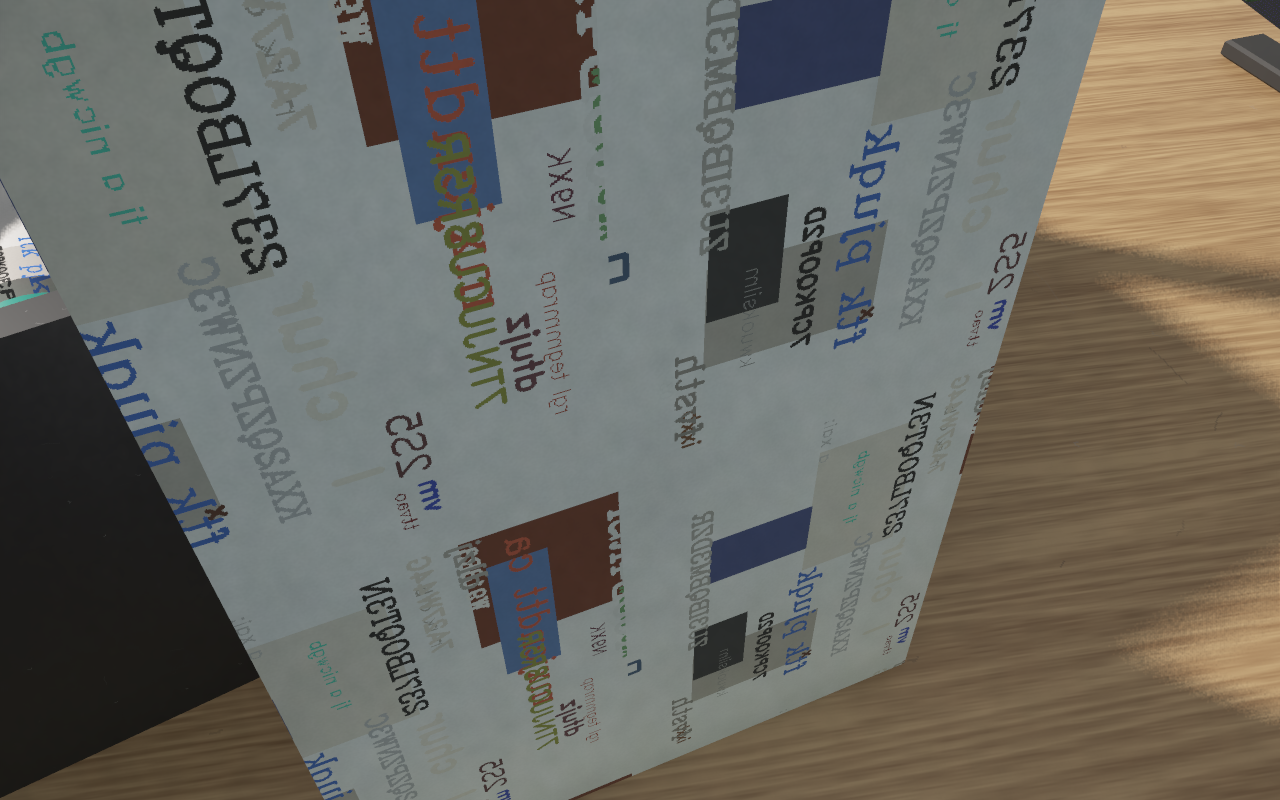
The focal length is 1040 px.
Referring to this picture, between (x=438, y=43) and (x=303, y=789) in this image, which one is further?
(x=303, y=789)

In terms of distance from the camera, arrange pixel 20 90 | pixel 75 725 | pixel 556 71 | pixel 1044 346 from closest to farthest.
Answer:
pixel 20 90
pixel 556 71
pixel 75 725
pixel 1044 346

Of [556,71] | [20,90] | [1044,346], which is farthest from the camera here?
[1044,346]

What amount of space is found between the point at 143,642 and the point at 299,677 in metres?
0.12

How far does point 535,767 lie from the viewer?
0.32m

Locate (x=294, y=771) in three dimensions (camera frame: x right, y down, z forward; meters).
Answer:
(-0.116, 0.125, 0.350)

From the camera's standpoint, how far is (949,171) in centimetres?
21.7

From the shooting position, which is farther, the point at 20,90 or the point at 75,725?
the point at 75,725

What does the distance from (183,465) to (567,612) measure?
11.1 cm

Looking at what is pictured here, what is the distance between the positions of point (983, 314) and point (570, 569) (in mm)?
119

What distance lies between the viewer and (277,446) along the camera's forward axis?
0.635 feet

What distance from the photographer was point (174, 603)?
332 millimetres

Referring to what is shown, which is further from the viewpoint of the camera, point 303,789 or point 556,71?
point 303,789

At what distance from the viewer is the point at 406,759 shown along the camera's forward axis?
0.929ft

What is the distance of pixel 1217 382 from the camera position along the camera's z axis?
475mm

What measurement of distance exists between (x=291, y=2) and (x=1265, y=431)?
0.45 meters

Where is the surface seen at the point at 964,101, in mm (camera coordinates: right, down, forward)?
(64, -59, 206)

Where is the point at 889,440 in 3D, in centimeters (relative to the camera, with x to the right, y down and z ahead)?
(6.6, 1.1, 27.5)

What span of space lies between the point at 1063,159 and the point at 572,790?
0.47m

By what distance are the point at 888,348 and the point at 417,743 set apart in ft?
0.53

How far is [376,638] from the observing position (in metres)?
0.24

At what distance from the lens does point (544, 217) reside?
0.603 feet

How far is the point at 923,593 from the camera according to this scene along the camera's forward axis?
0.34 meters
